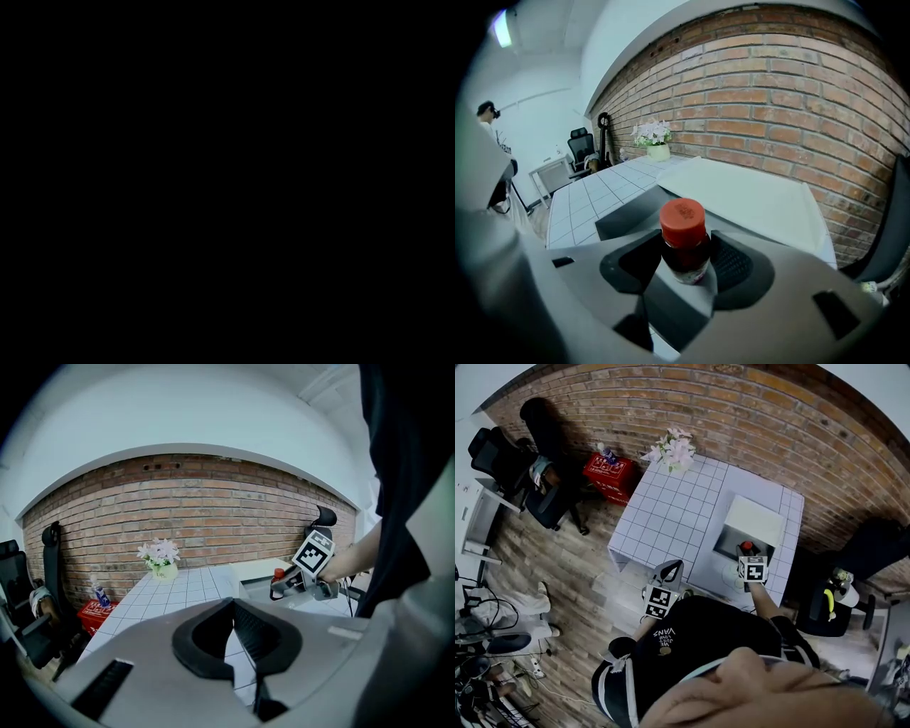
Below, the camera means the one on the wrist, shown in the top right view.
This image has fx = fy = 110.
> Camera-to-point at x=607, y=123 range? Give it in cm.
106.0 cm
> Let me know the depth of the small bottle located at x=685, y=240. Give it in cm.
7.7 cm
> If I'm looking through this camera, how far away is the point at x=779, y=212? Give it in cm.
10.1 cm
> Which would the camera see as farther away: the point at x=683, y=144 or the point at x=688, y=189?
the point at x=683, y=144
